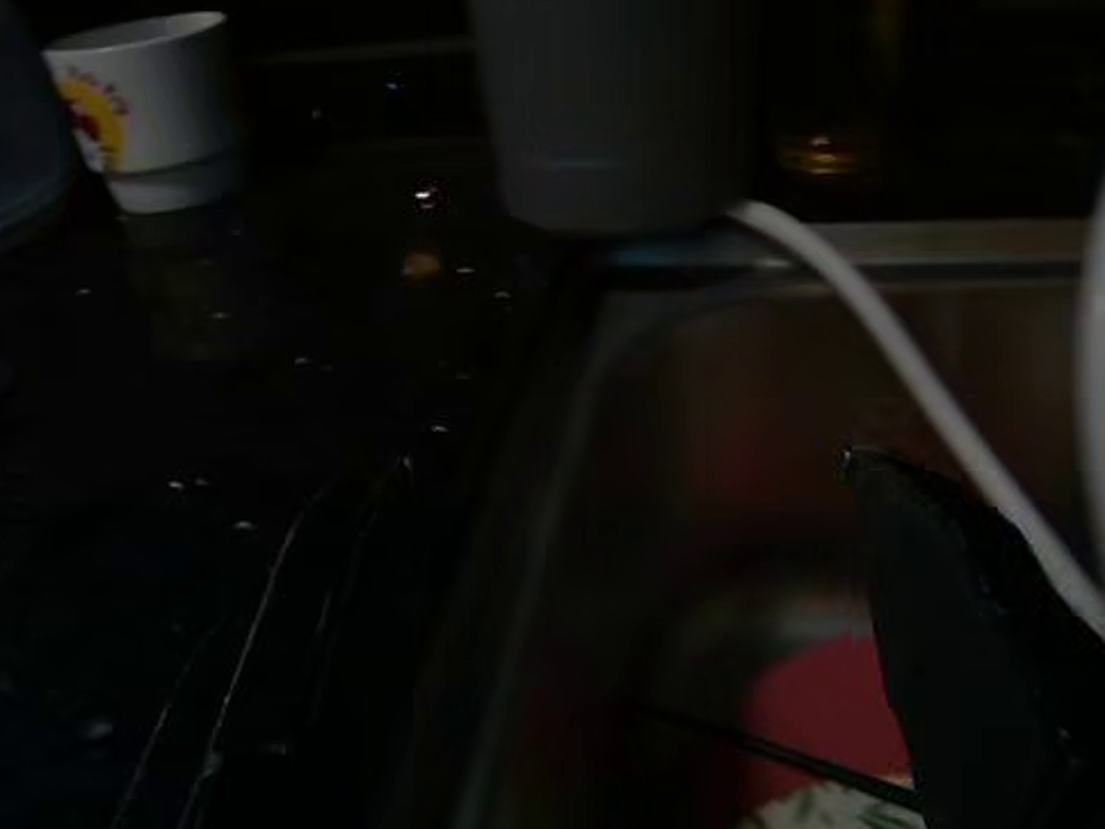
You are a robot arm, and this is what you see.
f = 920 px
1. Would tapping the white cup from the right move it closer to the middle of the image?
No.
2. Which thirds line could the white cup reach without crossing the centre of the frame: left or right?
Left.
